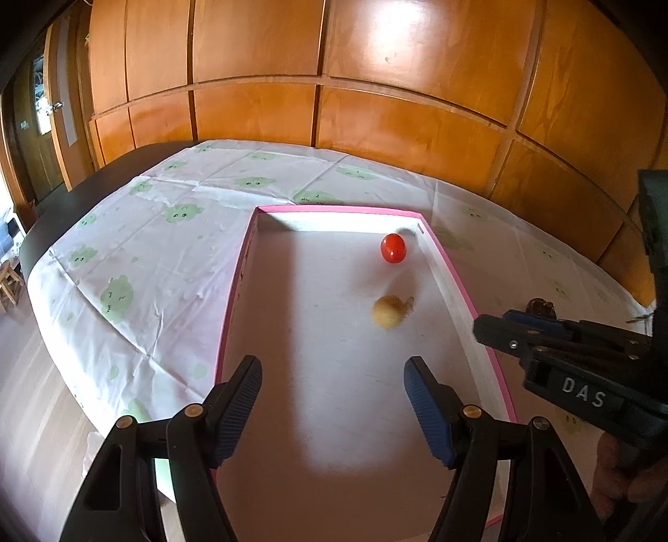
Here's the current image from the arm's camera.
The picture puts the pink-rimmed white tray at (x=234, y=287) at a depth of 0.182 metres.
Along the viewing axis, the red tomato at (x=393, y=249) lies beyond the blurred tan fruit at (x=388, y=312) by 0.055 metres.
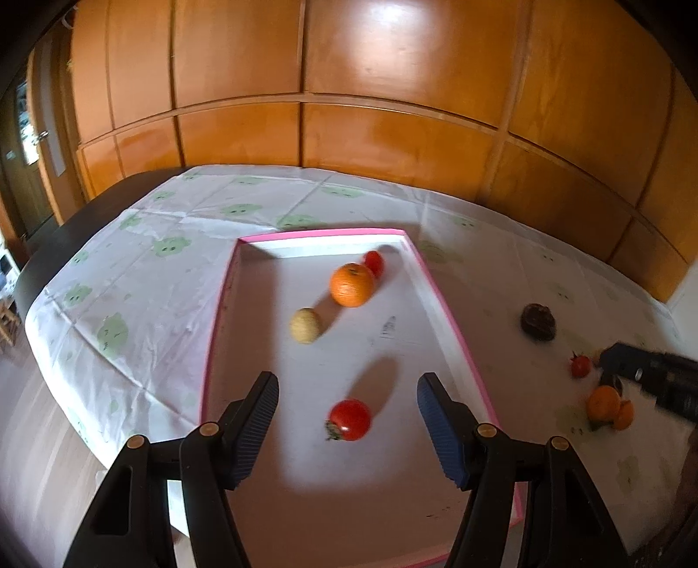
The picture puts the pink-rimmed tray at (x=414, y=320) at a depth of 0.240 metres.
